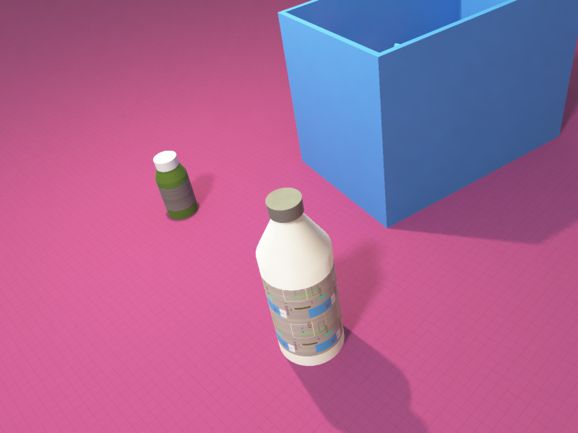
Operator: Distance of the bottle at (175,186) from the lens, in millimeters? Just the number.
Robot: 705
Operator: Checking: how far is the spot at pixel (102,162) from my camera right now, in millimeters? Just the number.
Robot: 891
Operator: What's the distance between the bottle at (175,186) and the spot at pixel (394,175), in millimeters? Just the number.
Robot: 281
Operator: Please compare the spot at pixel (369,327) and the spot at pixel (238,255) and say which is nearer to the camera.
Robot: spot at pixel (369,327)
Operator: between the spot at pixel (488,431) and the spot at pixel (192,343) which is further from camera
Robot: spot at pixel (192,343)
